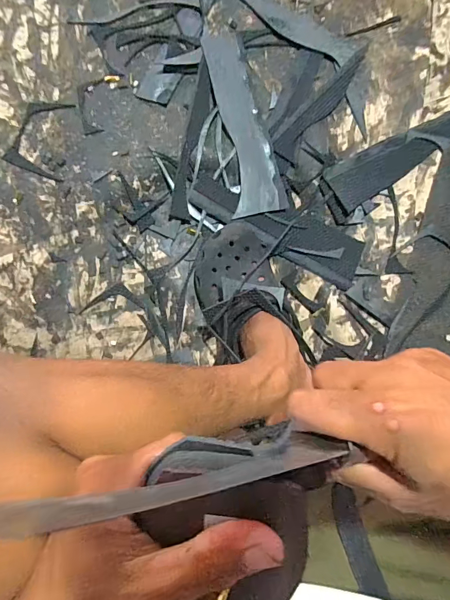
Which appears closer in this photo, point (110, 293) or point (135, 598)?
point (135, 598)

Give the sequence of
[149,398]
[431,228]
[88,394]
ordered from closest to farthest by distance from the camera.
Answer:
[88,394], [149,398], [431,228]

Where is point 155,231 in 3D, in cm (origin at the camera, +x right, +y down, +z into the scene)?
(-9.9, -9.8, 55.3)

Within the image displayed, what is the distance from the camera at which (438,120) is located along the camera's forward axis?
55.0cm

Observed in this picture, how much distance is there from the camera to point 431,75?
1.808 ft

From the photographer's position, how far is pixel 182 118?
55.0 centimetres

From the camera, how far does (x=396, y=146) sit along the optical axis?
0.546 m

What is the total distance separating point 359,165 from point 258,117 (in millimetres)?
158

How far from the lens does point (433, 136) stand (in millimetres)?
550

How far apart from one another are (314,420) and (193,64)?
542 millimetres

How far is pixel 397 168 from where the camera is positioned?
21.76 inches

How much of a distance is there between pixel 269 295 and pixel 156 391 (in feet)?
0.703

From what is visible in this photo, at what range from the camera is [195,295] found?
551 millimetres

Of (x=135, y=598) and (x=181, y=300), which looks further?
(x=181, y=300)

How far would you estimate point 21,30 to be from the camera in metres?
0.555

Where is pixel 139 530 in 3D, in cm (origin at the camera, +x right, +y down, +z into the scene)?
(-4.0, 10.7, 18.0)

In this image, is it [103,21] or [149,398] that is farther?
[103,21]

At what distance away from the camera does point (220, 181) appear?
1.806ft

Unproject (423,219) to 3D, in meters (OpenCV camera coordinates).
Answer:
(0.282, -0.114, 0.548)

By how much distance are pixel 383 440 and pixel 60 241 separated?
0.501 meters

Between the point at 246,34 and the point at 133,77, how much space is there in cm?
17.5

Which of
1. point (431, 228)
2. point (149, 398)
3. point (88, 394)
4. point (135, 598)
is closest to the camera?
point (135, 598)

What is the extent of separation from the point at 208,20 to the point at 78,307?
45.1cm
